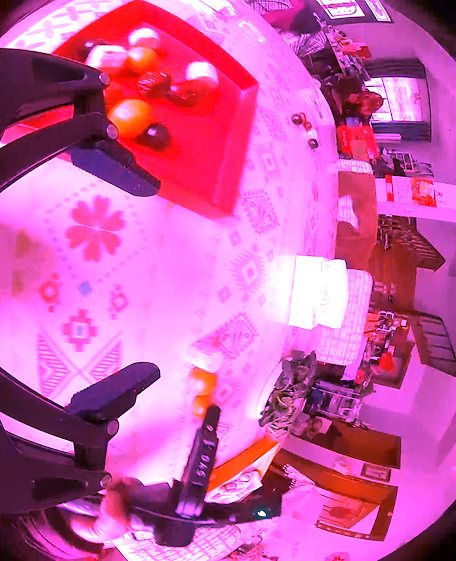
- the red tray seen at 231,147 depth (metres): 0.224
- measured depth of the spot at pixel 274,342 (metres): 0.380
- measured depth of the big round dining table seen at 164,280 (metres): 0.202
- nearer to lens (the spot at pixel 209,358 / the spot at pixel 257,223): spot at pixel 209,358
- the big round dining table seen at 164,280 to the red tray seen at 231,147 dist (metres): 0.174
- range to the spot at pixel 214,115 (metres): 0.208
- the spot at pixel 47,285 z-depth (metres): 0.125
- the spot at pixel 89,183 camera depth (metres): 0.137
